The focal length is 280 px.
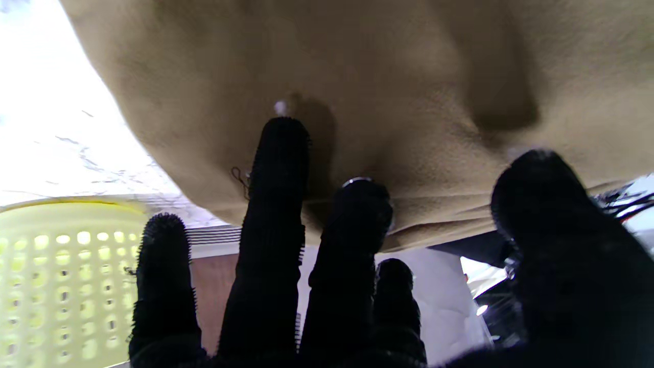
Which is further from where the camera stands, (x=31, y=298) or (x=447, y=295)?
(x=447, y=295)

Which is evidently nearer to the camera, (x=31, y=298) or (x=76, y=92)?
(x=76, y=92)

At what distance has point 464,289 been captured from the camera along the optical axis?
108.4cm

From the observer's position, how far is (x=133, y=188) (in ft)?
0.999

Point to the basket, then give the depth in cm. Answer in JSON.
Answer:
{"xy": [61, 265], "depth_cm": 26.2}

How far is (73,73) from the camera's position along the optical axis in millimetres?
155

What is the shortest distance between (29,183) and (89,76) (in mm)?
162

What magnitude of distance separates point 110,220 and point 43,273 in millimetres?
73

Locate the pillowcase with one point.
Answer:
[357,76]

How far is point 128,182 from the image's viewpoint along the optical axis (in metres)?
0.290

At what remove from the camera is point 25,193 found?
256mm

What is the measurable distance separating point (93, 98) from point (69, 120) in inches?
1.24

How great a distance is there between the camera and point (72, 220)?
0.924 feet

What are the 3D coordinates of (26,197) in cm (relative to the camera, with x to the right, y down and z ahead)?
(-27.9, 0.9, 26.2)

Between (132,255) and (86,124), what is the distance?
172 millimetres

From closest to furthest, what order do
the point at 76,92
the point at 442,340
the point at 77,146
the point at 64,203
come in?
1. the point at 76,92
2. the point at 77,146
3. the point at 64,203
4. the point at 442,340

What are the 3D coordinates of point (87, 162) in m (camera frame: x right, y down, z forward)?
(-0.199, -0.022, 0.238)

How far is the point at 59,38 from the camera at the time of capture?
0.135m

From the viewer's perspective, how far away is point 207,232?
1.846 ft
